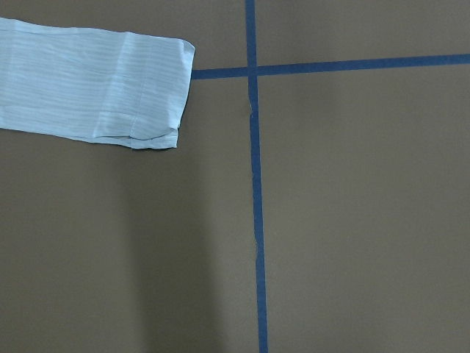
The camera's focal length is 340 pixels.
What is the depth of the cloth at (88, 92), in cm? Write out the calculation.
Actual size ≈ 12.1 cm
Edges: (82, 140), (98, 29)
Size in the image = sqrt((98 - 82)^2 + (140 - 29)^2) = 112 px
Depth = focal length * actual size / size in the image = 340 * 12.1 / 112 = 36.7 cm
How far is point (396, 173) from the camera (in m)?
0.366
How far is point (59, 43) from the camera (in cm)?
36.9
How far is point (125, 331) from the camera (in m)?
0.379
